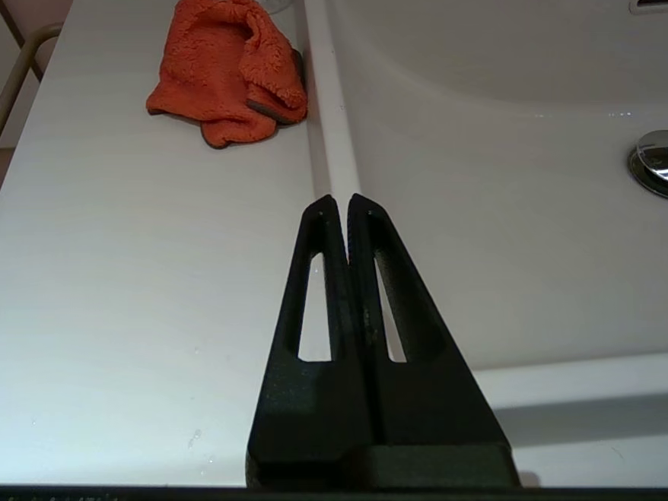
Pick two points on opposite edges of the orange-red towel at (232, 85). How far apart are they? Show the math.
Physical size ≈ 10.3 cm
Opposite edges: (214, 147), (258, 4)
Apparent size = √((258 - 214)² + (147 - 4)²) = 150 px
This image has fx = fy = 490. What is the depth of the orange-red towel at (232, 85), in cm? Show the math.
Depth = focal length × physical size / apparent size = 490 × 10.3 / 150 = 33.6 cm
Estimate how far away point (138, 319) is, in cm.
27.5
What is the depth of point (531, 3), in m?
0.400
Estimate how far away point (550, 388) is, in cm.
18.9
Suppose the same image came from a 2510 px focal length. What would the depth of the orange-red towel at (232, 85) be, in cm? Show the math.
Depth = focal length × physical size / apparent size = 2510 × 10.3 / 150 = 172.4 cm
